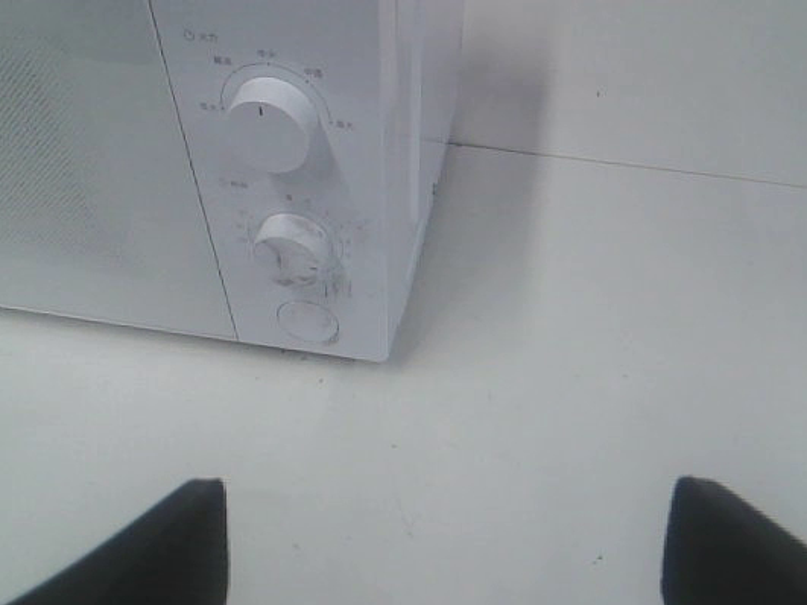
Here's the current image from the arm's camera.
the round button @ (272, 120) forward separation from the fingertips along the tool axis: 222 mm
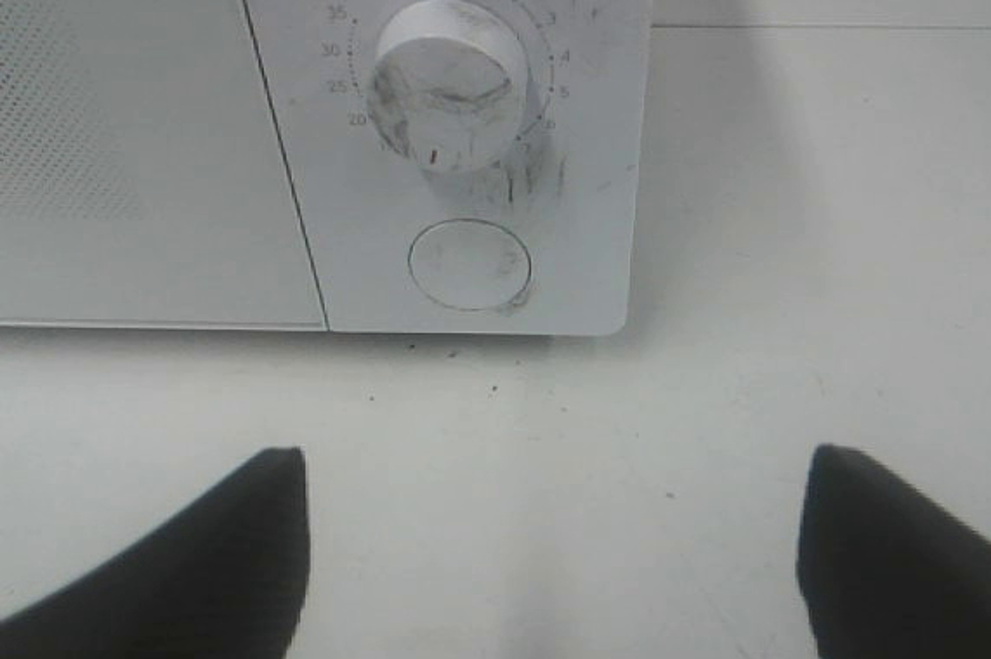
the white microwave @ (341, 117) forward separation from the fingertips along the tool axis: 120 mm
